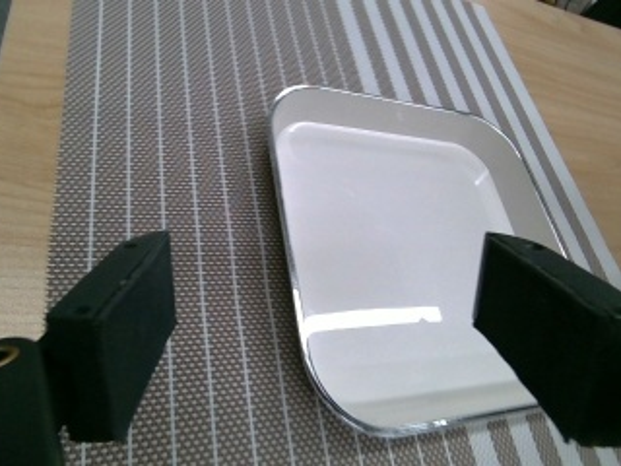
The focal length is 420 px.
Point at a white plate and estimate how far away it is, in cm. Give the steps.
Location: (402, 177)
Edge pixels: (400, 102), (449, 421)
Apparent span = sqrt((449 - 400)^2 + (421 - 102)^2) = 323 px
Physical span ≈ 16.0 cm
Distance = focal length * physical span / apparent span = 420 * 16.0 / 323 = 20.8 cm
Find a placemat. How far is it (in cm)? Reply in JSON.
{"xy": [181, 66], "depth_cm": 19.9}
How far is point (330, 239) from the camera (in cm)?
18.6
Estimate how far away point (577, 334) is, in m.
0.069
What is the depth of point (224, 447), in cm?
13.5
